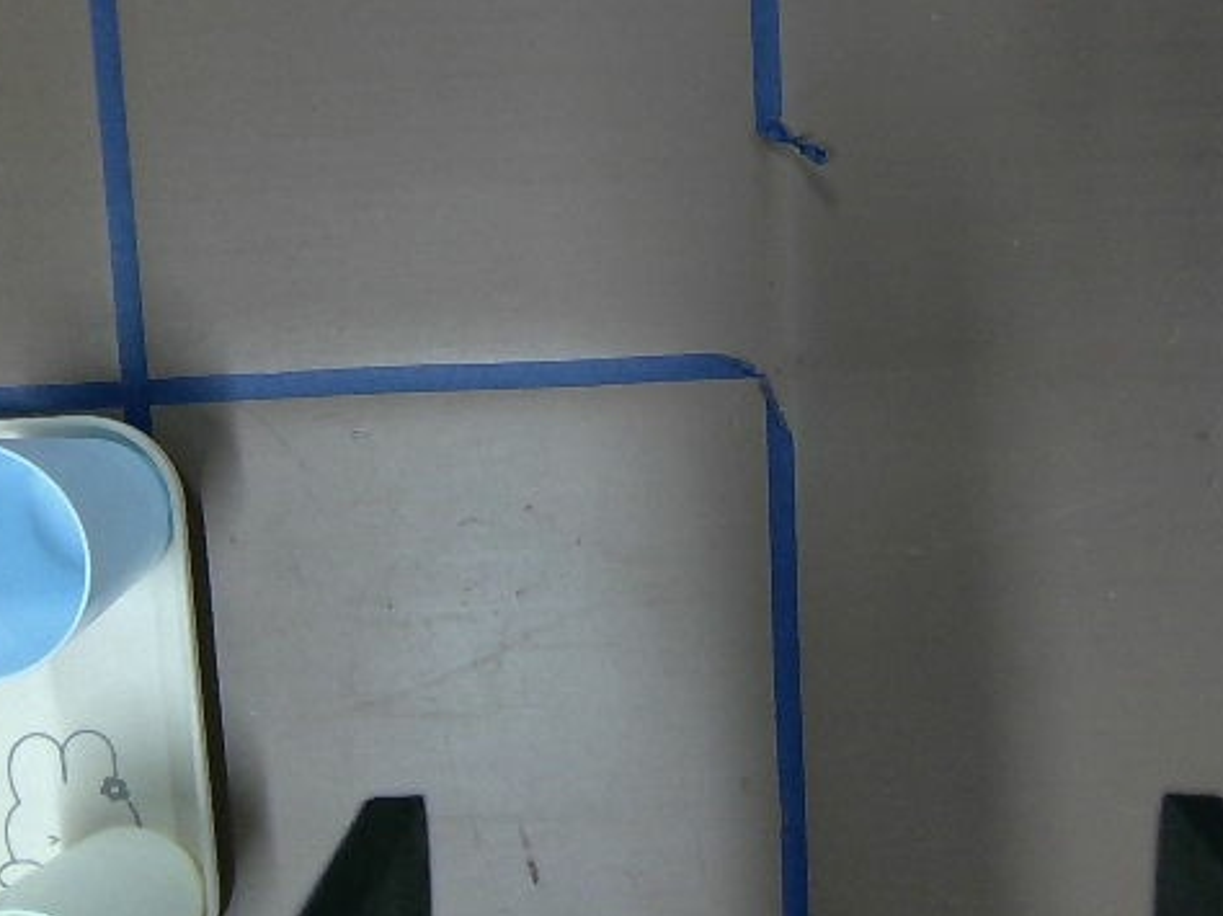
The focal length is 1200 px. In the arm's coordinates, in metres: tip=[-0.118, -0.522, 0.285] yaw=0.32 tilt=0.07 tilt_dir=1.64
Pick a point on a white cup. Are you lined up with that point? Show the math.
White cup: at (112, 912)
Spot straight below the gripper: (738, 503)
Gap right in the picture: about -0.213 m
Gap up in the picture: about -0.124 m
Picture right, in the arm's axes = (cos(yaw), sin(yaw)) = (cos(0.32), sin(0.32)) = (0.949, 0.315)
Picture up, in the arm's axes = (-sin(yaw), cos(yaw)) = (-0.315, 0.949)
Move = gap right * picture right + gap up * picture up = -0.213 * (0.949, 0.315) + (-0.124) * (-0.315, 0.949) = (-0.163, -0.185) m
New position = tip + move = (-0.118, -0.522) + (-0.163, -0.185) = (-0.281, -0.707) m
Distance to move = sqrt((-0.163)^2 + (-0.185)^2) = 0.247 m
Lined up (within 0.02 m)? 0.247 >= 0.02, so no
